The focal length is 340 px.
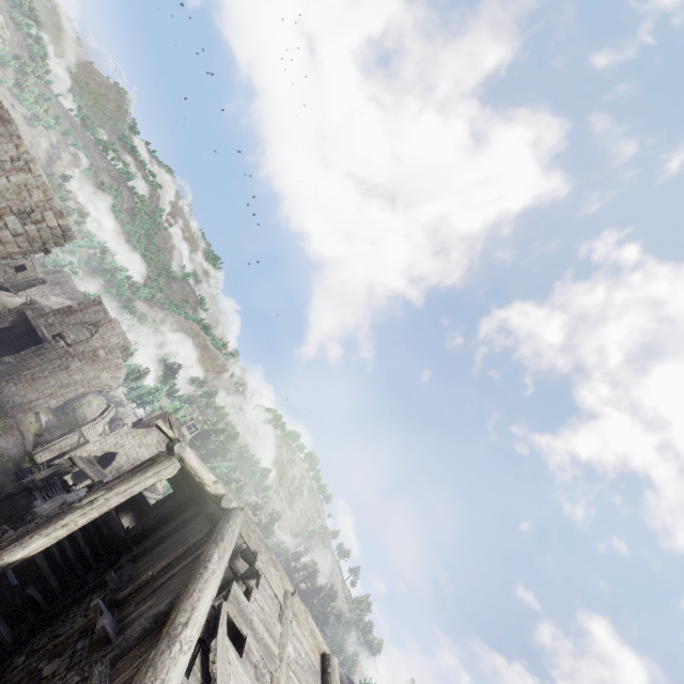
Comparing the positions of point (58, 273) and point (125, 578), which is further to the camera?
point (58, 273)

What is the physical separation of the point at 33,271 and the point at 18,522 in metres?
31.8

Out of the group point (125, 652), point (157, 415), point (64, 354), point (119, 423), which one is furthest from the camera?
point (119, 423)

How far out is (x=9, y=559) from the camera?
22.6 feet

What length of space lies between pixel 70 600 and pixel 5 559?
3.11 meters

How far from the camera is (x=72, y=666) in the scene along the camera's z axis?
5898 mm

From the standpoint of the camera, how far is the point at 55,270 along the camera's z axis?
6875 centimetres

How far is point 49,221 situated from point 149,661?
16.2 m

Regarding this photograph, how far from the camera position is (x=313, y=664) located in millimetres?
8523

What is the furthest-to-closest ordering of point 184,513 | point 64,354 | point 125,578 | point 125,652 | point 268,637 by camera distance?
point 64,354, point 184,513, point 125,578, point 268,637, point 125,652

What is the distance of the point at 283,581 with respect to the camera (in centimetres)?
913

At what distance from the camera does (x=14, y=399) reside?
30.4 meters

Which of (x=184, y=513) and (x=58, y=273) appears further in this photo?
(x=58, y=273)

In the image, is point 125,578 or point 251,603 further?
point 125,578

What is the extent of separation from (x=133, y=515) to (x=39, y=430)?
29.7m

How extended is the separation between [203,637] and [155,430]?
3442 centimetres

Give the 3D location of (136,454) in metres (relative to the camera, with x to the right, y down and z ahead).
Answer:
(-20.40, 11.18, 33.91)

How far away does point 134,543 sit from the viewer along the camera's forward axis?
11461 mm

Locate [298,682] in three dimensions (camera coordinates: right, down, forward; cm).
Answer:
(-93, 732, 736)

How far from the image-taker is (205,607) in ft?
19.3

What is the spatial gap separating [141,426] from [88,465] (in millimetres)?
15704

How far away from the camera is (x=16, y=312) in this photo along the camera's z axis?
2739 centimetres

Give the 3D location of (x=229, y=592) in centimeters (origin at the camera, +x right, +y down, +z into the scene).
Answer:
(-231, 513, 700)
